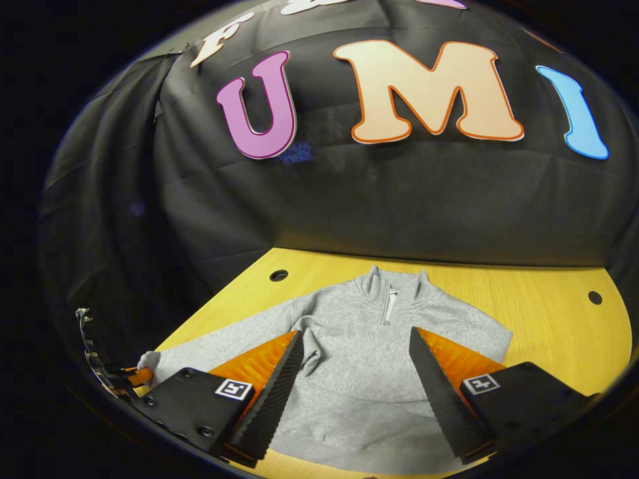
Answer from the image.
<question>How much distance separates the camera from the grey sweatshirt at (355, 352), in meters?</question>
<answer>Approx. 0.311 meters</answer>
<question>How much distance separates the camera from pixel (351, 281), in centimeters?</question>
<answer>Approx. 48.7 centimeters</answer>
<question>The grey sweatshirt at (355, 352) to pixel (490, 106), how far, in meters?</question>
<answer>Approx. 0.598 meters</answer>
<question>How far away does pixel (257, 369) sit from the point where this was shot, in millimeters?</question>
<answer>Approx. 92 millimeters</answer>
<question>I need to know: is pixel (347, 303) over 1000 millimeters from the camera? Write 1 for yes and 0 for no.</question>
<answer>0</answer>
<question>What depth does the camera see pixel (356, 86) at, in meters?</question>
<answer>Approx. 0.335 meters</answer>
